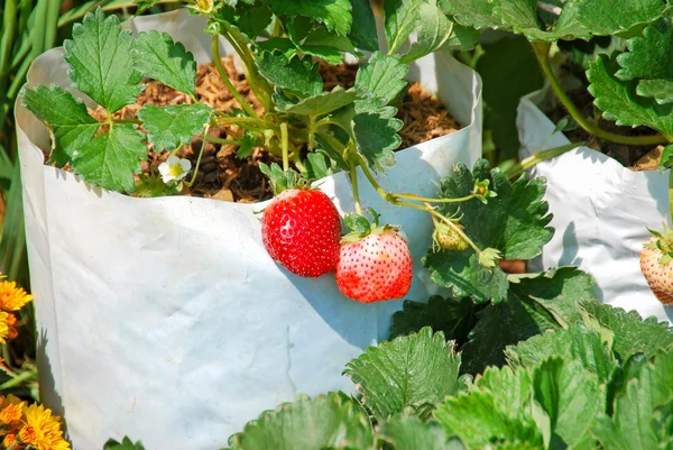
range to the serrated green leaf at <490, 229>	666 millimetres
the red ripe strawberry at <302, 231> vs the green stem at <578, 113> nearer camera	the red ripe strawberry
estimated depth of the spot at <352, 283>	608 millimetres
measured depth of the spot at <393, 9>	672 millimetres
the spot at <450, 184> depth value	643 millimetres
